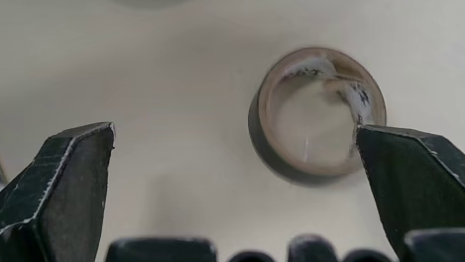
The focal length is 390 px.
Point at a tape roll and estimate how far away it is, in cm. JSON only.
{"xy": [343, 76], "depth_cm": 15.5}
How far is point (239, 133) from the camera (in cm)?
15.0
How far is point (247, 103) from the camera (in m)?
0.154
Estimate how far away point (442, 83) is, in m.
0.166
